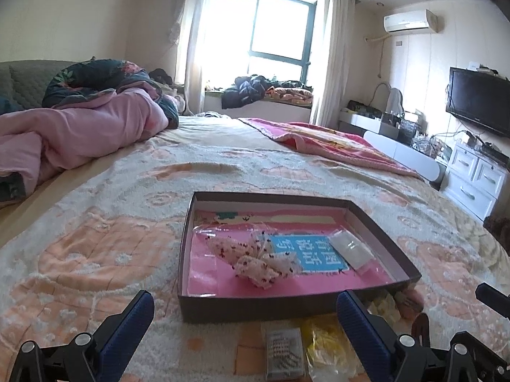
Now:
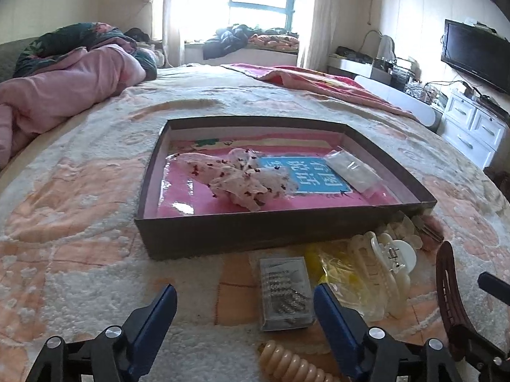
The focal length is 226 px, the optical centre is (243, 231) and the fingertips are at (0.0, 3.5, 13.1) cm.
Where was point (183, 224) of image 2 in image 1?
[214, 302]
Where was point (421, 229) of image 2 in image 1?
[403, 302]
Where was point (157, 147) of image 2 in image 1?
[187, 223]
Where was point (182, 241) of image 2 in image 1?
[214, 314]
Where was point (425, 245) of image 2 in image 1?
[405, 315]
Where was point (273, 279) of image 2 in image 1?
[276, 344]
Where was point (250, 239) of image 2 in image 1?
[262, 314]
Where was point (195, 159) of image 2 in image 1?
[221, 241]
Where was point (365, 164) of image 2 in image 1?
[362, 243]
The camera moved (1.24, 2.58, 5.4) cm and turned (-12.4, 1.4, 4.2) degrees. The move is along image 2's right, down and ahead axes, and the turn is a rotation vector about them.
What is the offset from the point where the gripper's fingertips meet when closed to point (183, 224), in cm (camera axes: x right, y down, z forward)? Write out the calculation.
Match in image 1: (214, 302)
Lens distortion: small
With the camera's turn undone = (214, 302) rotated by (12.4, -1.4, -4.2) degrees = (213, 253)
Disparity in x = 213 − 183 = 30 px
Pixels from centre = 213 − 243 = -30 px
Depth = (focal length × move right − pixels from centre × move ahead) / disparity = (226 × 1.24 − (-30) × 5.4) / 30 = (280.24 − (-162)) / 30 = 442.24 / 30 = 14.7 cm
Right of the camera = (x − centre x) × depth / focal length = (183 − 243) × 14.7 / 226 = -3.9 cm
Down from the camera = (y − centre y) × depth / focal length = (224 − 231) × 14.7 / 226 = -0.5 cm
Offset = (right, down, depth) − fingertips = (-3.9, -0.5, 14.7) − (0.0, 3.5, 13.1) = (-3.9, -4.0, 1.6) cm
If I closed now, would that point be between the fingertips? no
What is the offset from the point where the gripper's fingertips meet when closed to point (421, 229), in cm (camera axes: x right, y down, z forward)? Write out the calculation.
Match in image 1: (403, 302)
Lens distortion: significant, but it mostly cancels in the depth
With the camera's turn undone = (403, 302) rotated by (12.4, -1.4, -4.2) degrees = (392, 239)
Disparity in x = 392 − 421 = -29 px
Pixels from centre = 392 − 243 = 149 px
Depth = (focal length × move right − pixels from centre × move ahead) / disparity = (226 × 1.24 − 149 × 5.4) / (-29) = (280.24 − 804.6) / (-29) = -524.36 / (-29) = 18.1 cm
Right of the camera ≈ 18.5 cm
Down from the camera ≈ -0.2 cm
Offset = (right, down, depth) − fingertips = (18.5, -0.2, 18.1) − (0.0, 3.5, 13.1) = (18.5, -3.7, 5.0) cm
If I closed now, would that point be between the fingertips? no
